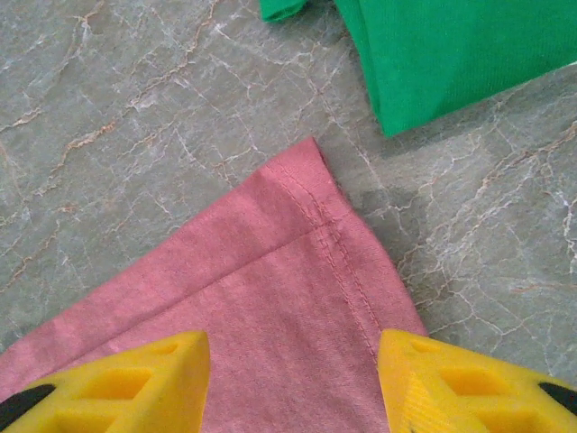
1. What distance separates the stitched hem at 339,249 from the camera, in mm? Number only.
125
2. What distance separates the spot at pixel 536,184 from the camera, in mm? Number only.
111
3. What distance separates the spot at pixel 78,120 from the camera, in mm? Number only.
154
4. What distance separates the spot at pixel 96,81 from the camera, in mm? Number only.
153
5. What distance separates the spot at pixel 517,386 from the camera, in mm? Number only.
62
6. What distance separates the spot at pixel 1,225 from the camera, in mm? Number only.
164
